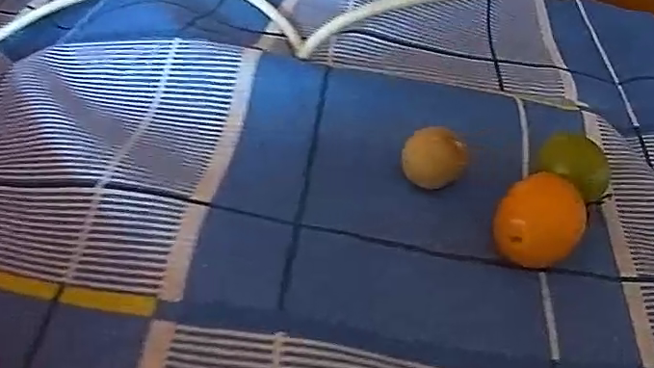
### If the two objects switched spots, which would shift right in the camera's view, the larger orange at column 540, row 219 or the tan-brown kiwi-like fruit at column 432, row 158?
The tan-brown kiwi-like fruit.

### Pushing the larger orange at column 540, row 219 over toward the tan-brown kiwi-like fruit at column 432, row 158: left or right, camera view?
Left.

### If y grows downward from the top of the photo, does the green round fruit at column 573, row 161 have a smaller y than the larger orange at column 540, row 219?
Yes.

### In a selfie-style mirrored version of this photo, is the green round fruit at column 573, row 161 on the right side?
No.

